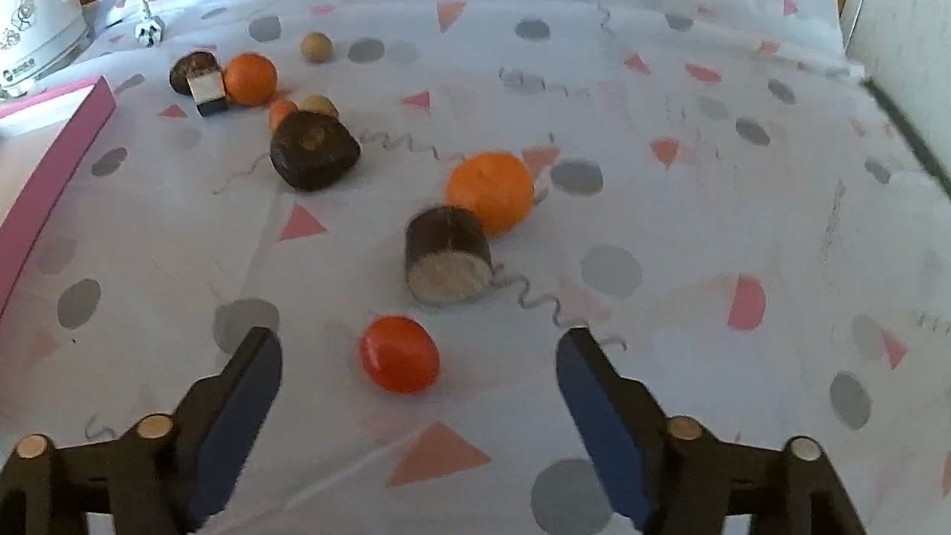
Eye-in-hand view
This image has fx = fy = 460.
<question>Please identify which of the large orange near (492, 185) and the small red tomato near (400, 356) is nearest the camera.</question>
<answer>The small red tomato</answer>
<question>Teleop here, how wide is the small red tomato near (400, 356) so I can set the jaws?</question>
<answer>About 28 mm</answer>
